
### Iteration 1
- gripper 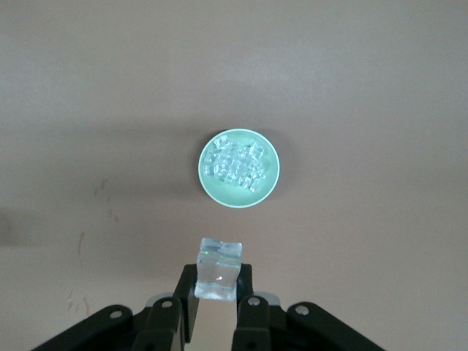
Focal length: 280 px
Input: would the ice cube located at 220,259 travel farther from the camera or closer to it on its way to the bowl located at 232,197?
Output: Farther.
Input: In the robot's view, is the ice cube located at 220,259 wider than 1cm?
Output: Yes.

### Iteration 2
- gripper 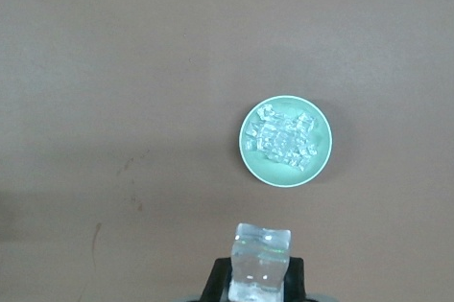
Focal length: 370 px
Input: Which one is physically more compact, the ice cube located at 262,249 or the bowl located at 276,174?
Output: The ice cube.
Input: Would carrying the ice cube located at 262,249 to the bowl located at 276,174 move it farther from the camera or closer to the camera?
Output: Farther.
